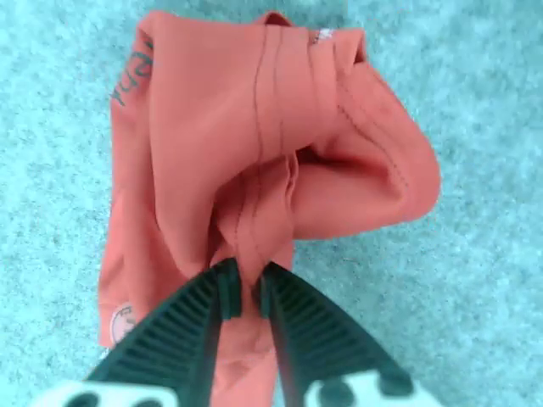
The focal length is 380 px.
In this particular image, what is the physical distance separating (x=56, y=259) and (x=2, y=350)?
76 mm

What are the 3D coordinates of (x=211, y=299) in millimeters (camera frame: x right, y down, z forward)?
(-17, 28, 111)

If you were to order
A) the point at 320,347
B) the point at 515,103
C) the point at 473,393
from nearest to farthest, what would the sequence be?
1. the point at 320,347
2. the point at 515,103
3. the point at 473,393

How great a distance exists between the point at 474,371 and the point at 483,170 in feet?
0.348

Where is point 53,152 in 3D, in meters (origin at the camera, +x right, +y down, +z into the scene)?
(-0.121, -0.029, 0.215)

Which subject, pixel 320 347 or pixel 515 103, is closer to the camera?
pixel 320 347

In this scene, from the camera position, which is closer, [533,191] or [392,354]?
[533,191]

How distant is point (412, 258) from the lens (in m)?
0.198

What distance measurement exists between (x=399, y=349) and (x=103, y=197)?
18.2 cm

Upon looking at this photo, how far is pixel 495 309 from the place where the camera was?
0.645 ft

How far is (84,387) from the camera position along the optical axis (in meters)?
0.074

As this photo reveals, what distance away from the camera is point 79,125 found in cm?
21.0

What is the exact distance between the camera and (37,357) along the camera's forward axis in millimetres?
238

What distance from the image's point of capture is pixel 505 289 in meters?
0.194

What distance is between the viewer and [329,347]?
0.298ft

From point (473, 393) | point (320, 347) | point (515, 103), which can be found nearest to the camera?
point (320, 347)

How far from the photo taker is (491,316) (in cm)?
19.7

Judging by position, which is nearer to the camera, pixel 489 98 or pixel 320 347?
pixel 320 347

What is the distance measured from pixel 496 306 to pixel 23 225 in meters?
0.265

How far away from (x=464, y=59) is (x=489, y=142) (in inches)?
1.62

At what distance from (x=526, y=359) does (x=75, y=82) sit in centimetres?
27.9

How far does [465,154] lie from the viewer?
187 mm

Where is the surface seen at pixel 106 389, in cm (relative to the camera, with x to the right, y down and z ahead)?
(-3.1, 3.5, 7.3)
